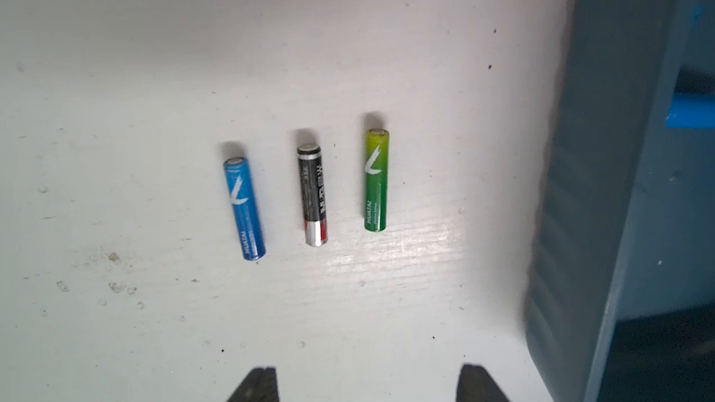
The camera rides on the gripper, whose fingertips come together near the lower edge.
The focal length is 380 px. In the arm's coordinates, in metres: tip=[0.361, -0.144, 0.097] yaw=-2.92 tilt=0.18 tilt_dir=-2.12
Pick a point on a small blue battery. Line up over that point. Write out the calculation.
Small blue battery: at (237, 167)
Where the gripper would land: (349, 221)
Error right in the image ~ -0.045 m
Error up in the image ~ 0.031 m
Image right, in the arm's axes = (cos(yaw), sin(yaw)) = (cos(-2.92), sin(-2.92)) = (-0.976, -0.220)
Image up, in the arm's axes = (-sin(yaw), cos(yaw)) = (0.220, -0.976)
Move = error right * image right + error up * image up = -0.045 * (-0.976, -0.220) + 0.031 * (0.220, -0.976) = (0.051, -0.020) m
New position = tip + move = (0.361, -0.144) + (0.051, -0.020) = (0.412, -0.164) m
Length of the move = sqrt(0.051**2 + (-0.020)**2) = 0.055 m
Lined up before moving (within 0.02 m)? 0.055 >= 0.02, so no
